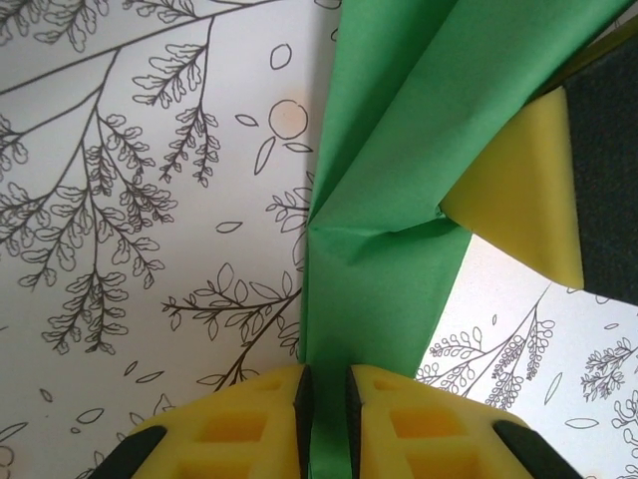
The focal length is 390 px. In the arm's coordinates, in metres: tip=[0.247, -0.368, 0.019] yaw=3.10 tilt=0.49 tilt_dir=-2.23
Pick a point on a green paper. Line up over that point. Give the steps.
Green paper: pixel (431, 75)
Spot straight below the gripper: (329, 382)
Gap right in the picture ≈ 0.017 m
Gap up in the picture ≈ 0.068 m
Picture right, in the arm's axes = (cos(yaw), sin(yaw)) = (cos(3.10), sin(3.10)) = (-0.999, 0.042)
Picture up, in the arm's axes = (-sin(yaw), cos(yaw)) = (-0.042, -0.999)
Move = gap right · picture right + gap up · picture up = 0.017 · (-0.999, 0.042) + 0.068 · (-0.042, -0.999) = (-0.020, -0.067) m
Target = tip + move = (0.247, -0.368) + (-0.020, -0.067) = (0.227, -0.435) m
Length of the move = √((-0.020)² + (-0.067)²) = 0.070 m
Already lined up (within 0.02 m)? 0.070 ≥ 0.02, so no
